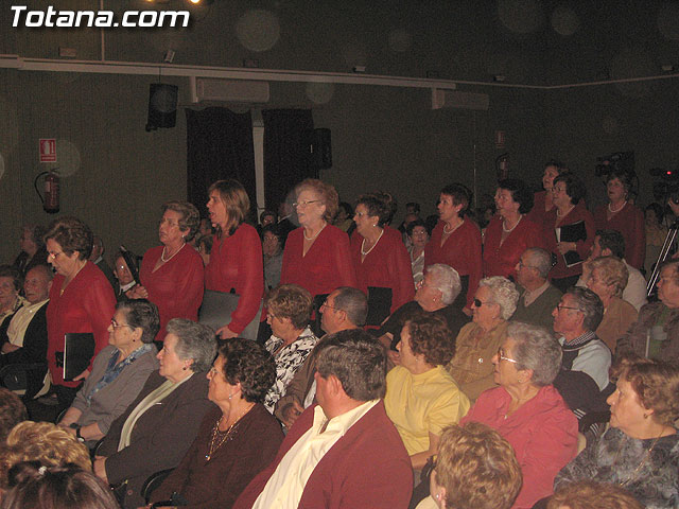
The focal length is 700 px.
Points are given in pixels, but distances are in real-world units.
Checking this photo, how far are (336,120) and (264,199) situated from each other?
1581 millimetres

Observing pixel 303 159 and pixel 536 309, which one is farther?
pixel 303 159

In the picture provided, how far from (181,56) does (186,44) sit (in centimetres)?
17

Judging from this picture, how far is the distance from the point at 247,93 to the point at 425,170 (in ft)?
10.5

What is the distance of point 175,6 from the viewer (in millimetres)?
8633

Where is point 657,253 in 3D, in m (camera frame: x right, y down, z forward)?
(3.29, -0.01, 7.21)

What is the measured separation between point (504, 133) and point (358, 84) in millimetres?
2962

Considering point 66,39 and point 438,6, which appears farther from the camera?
point 438,6

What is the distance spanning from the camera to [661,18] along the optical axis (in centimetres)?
1054

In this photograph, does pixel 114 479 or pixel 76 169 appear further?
pixel 76 169

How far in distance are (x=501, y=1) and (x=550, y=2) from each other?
1012 millimetres

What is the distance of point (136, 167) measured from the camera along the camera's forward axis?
8703 millimetres

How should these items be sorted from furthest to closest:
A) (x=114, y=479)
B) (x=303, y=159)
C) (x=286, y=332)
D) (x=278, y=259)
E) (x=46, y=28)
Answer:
(x=303, y=159)
(x=46, y=28)
(x=278, y=259)
(x=286, y=332)
(x=114, y=479)

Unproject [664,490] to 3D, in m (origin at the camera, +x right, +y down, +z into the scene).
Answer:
(0.96, 0.70, 2.07)

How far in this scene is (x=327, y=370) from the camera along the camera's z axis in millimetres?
2154

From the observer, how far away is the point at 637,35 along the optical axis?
1082cm

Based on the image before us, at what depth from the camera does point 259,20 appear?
924 cm

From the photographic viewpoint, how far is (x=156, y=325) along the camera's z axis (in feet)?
11.1

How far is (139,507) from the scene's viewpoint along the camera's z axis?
268 cm

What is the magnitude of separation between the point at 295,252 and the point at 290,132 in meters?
5.88

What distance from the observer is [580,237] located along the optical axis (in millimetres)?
4949

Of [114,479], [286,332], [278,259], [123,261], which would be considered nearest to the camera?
[114,479]

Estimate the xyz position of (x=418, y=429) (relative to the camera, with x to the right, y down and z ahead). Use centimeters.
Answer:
(32, 70, 279)
